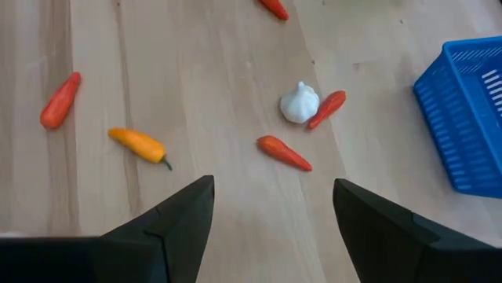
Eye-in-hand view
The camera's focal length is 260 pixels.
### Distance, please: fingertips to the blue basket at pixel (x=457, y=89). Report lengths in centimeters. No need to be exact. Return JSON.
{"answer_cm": 22}

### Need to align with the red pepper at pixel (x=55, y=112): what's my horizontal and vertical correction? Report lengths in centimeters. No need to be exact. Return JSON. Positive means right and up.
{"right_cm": -17, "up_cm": 1}

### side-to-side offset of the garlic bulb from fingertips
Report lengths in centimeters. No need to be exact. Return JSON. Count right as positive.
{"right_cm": 3}

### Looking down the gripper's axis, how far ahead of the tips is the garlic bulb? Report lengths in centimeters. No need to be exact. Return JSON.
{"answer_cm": 13}

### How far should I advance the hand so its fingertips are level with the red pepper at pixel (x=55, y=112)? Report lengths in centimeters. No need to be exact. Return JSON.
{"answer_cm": 11}

